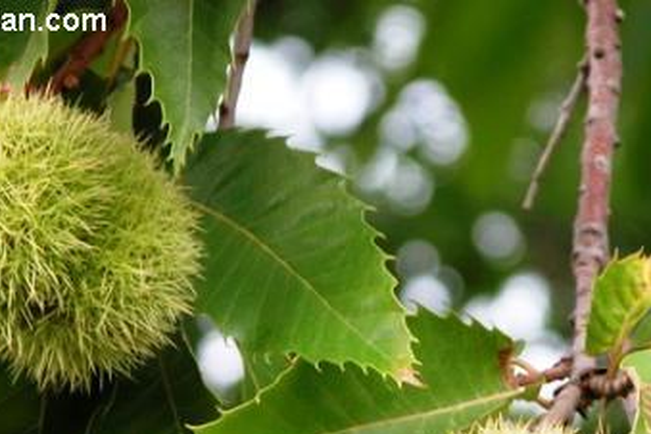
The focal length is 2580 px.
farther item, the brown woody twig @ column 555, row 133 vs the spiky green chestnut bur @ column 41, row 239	brown woody twig
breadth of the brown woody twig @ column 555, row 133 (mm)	4
